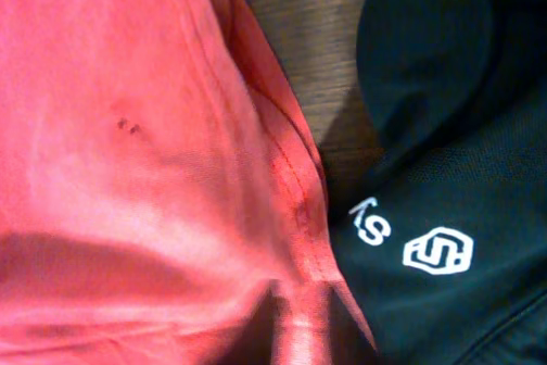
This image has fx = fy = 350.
[request] Which way along the left-right axis of the frame is the black garment at pixel 505,57 from the hand?
[reply] right
[request] gripper too close to the small white logo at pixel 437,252. which way should it move sideways, left or right?
[reply] left
[request] The direction from the small white logo to the black garment at pixel 505,57 in the image: down or up?
[reply] up
